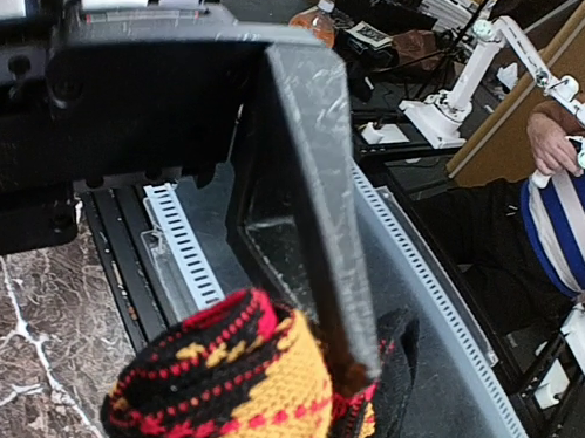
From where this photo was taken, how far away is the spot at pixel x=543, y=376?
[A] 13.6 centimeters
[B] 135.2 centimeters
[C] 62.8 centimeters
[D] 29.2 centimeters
C
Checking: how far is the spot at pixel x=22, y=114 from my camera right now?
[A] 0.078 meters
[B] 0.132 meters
A
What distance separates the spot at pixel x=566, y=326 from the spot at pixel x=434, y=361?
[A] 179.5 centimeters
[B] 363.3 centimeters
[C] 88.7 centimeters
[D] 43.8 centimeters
D
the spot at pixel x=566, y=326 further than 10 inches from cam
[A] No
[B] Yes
B
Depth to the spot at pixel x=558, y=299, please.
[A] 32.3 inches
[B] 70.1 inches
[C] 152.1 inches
A
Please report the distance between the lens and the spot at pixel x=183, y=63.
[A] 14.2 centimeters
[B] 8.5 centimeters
B
